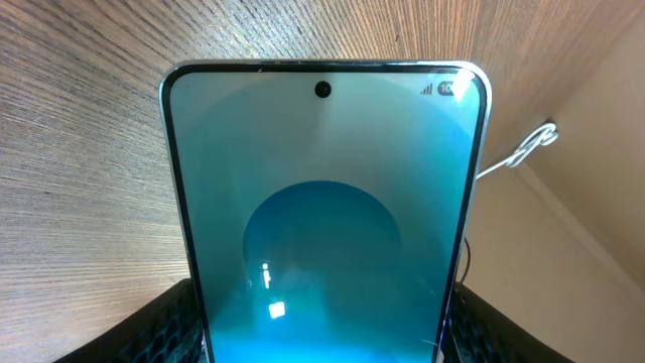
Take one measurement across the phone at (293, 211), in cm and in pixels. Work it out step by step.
Physical span ≈ 7.0 cm
Opposite edges: (179, 211), (467, 211)
Span in pixels = 467 − 179 = 288 px
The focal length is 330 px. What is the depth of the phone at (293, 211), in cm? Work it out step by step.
Depth = focal length × physical span ÷ span in pixels = 330 × 7.0 ÷ 288 = 8.0 cm
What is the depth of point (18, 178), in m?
0.123
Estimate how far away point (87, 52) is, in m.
0.099
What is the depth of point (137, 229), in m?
0.196
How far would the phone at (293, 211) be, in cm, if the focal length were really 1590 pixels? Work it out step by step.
Depth = focal length × physical span ÷ span in pixels = 1590 × 7.0 ÷ 288 = 38.6 cm
